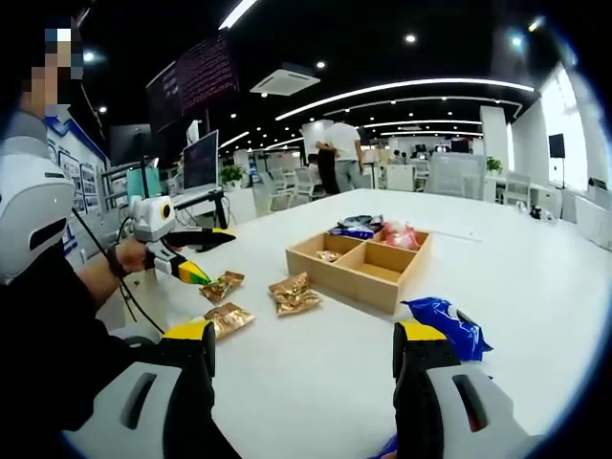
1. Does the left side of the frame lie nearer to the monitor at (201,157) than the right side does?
Yes
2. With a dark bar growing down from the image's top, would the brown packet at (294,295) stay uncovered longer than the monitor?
Yes
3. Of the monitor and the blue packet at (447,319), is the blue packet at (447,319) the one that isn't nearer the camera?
No
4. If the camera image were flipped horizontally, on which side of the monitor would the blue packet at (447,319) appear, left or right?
Left
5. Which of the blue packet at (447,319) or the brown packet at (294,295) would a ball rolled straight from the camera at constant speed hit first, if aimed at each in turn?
The blue packet
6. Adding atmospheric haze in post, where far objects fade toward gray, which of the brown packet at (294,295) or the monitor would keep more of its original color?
The brown packet
